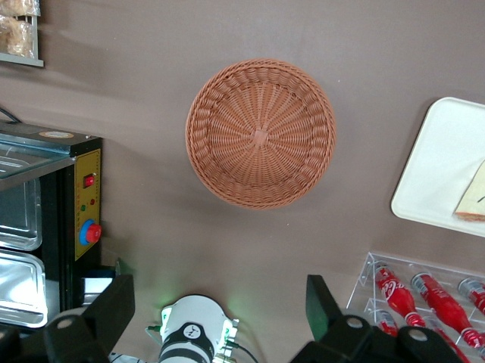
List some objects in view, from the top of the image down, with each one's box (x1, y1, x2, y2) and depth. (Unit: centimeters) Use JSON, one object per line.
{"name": "gray metal rack", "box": [0, 16, 44, 67], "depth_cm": 57.9}
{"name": "round wicker basket", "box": [186, 59, 336, 209], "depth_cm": 61.5}
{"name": "white tray", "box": [391, 98, 485, 237], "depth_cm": 61.2}
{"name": "black toaster oven", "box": [0, 120, 102, 332], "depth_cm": 53.8}
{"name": "clear plastic bin", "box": [347, 252, 485, 363], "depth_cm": 72.6}
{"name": "red soda bottle", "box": [370, 262, 425, 327], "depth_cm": 58.5}
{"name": "red soda bottle", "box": [411, 273, 485, 348], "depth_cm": 60.4}

